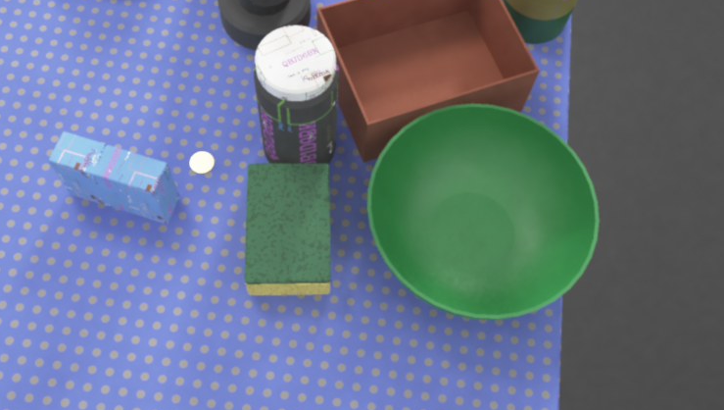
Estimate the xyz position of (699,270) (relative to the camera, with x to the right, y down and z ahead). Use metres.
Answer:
(0.677, 0.131, 1.641)

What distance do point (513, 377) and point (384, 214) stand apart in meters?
0.175

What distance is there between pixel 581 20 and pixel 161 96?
4.361 ft

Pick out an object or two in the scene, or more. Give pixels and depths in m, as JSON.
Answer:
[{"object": "jar", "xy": [297, 96], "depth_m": 0.624}, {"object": "sponge", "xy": [287, 230], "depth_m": 0.692}, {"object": "bin", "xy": [423, 54], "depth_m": 0.810}, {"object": "bowl", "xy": [482, 211], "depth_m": 0.744}]

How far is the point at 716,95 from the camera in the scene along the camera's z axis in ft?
5.933

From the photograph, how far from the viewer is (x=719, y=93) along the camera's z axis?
181.1 centimetres

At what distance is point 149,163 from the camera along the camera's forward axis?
0.677m

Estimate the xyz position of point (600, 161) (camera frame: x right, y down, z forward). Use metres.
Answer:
(0.502, -0.092, 1.728)

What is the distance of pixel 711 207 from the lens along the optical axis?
169.8 cm

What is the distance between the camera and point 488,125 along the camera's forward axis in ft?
2.408

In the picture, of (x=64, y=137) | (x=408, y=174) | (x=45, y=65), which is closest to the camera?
(x=64, y=137)

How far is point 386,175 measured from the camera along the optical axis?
2.336ft

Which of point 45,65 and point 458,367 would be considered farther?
point 45,65

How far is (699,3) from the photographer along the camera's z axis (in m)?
1.907

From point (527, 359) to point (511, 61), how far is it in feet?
0.905

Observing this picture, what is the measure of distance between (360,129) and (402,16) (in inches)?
5.53

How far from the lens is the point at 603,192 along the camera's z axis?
1699mm
